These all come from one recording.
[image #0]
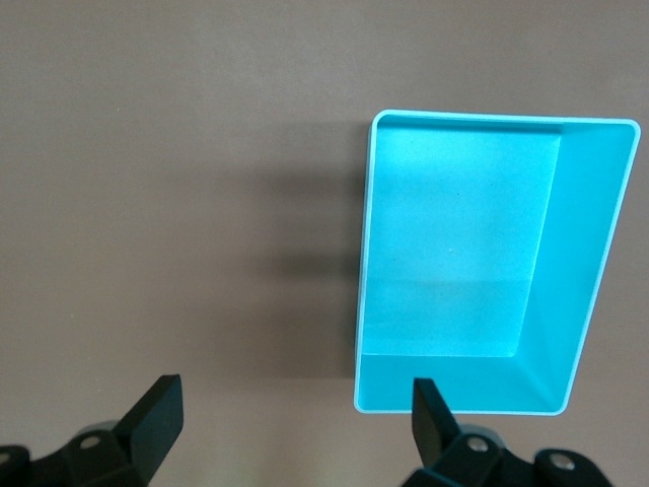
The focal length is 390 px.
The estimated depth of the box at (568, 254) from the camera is 43 centimetres.
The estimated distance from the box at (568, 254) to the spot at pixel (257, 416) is 45 centimetres.
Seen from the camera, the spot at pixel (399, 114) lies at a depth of 34 centimetres.
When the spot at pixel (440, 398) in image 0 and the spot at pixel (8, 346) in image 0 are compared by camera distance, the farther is the spot at pixel (8, 346) in image 0.
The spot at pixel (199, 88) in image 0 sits 42 centimetres from the camera.
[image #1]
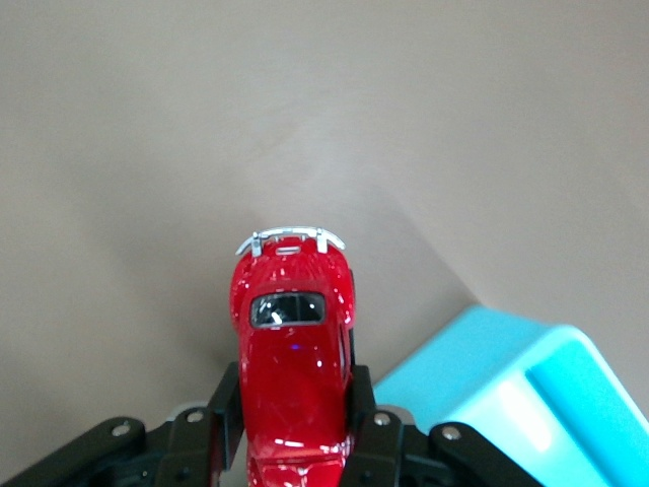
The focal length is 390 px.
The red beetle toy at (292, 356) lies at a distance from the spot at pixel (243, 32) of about 24 centimetres.
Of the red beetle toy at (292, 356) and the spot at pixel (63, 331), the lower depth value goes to the red beetle toy at (292, 356).
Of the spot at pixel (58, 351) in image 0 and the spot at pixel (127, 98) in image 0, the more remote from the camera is the spot at pixel (58, 351) in image 0.
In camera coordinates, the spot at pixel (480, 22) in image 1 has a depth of 29 centimetres.
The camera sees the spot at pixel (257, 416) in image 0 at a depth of 55 centimetres.
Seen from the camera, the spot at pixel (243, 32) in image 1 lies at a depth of 27 centimetres.
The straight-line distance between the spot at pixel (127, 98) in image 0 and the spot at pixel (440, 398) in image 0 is 44 centimetres.
